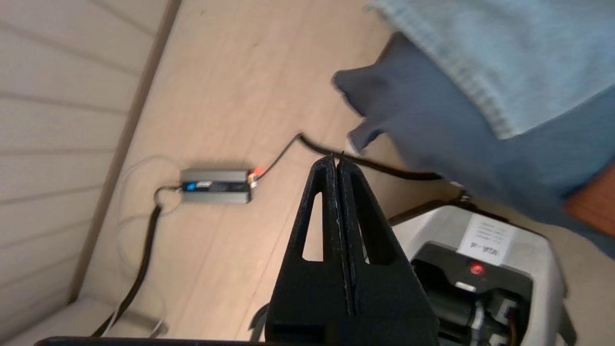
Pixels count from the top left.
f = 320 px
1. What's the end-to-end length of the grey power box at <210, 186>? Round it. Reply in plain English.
The true length of the grey power box at <210, 186>, not its pixel size, is 24 centimetres.
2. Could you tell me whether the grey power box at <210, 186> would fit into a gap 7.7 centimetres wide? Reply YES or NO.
NO.
